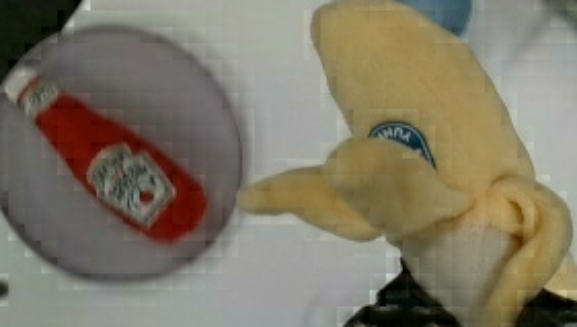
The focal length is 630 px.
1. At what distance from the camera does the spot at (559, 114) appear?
~60.7 cm
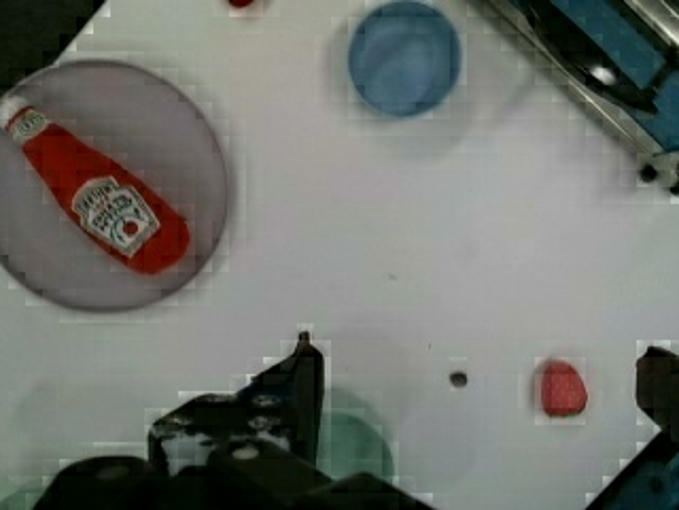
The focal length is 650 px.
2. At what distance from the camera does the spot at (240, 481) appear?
~9.3 cm
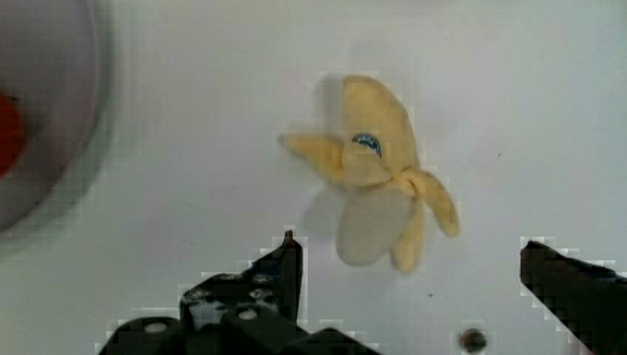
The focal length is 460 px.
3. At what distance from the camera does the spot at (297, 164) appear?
~28.1 cm
